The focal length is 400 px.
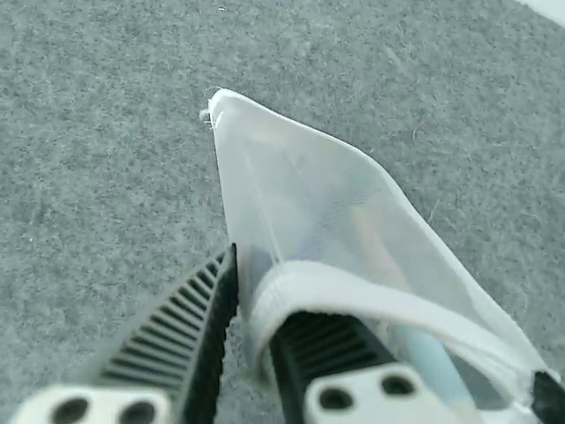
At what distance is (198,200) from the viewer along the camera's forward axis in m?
0.297

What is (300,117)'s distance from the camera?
0.335 metres

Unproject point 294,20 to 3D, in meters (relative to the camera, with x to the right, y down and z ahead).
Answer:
(0.010, -0.175, 0.362)

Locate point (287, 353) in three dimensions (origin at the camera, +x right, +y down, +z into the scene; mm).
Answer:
(1, 32, 92)

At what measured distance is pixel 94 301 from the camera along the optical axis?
26.3 centimetres

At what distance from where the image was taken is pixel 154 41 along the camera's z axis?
0.327 metres

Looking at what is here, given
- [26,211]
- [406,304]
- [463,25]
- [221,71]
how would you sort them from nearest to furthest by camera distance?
[406,304] → [26,211] → [221,71] → [463,25]

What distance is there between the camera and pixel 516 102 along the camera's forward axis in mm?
389

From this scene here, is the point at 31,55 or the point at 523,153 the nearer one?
the point at 31,55

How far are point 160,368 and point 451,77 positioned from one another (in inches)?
15.24

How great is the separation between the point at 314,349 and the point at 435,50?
0.377 meters

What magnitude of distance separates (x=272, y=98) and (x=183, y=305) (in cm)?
26.3

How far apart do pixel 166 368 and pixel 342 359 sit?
3.7 cm

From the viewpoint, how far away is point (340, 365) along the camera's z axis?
8.5cm

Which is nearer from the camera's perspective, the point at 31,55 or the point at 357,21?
the point at 31,55

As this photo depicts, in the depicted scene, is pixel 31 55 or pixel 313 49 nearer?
pixel 31 55

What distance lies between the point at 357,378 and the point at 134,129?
0.277 m

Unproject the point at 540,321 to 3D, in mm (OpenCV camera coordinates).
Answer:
(209, 88, 324)

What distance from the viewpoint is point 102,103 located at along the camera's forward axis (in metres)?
0.303

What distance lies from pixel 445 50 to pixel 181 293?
15.09 inches

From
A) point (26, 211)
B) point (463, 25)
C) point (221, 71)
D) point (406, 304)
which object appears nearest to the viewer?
point (406, 304)

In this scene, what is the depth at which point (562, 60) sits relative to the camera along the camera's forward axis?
1.378 ft

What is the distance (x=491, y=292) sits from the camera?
1.059ft
